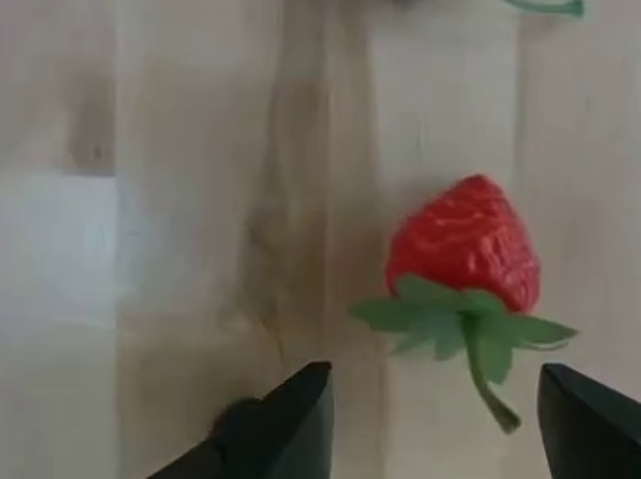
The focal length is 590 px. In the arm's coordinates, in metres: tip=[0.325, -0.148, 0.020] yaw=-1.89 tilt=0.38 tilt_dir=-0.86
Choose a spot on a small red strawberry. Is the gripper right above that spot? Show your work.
Small red strawberry: pixel (465, 246)
Where the gripper would land: (414, 364)
Error right in the image ≈ 0.004 m
Error up in the image ≈ 0.027 m
Image right, in the arm's axes = (cos(yaw), sin(yaw)) = (cos(-1.89), sin(-1.89)) = (-0.314, -0.949)
Image up, in the arm's axes = (-sin(yaw), cos(yaw)) = (0.949, -0.314)
Move = error right × image right + error up × image up = 0.004 × (-0.314, -0.949) + 0.027 × (0.949, -0.314) = (0.024, -0.012) m
Target = tip + move = (0.325, -0.148) + (0.024, -0.012) = (0.349, -0.160) m
Length of the move = √(0.024² + (-0.012)²) = 0.027 m
Lined up (within 0.02 m)? 0.027 ≥ 0.02, so no
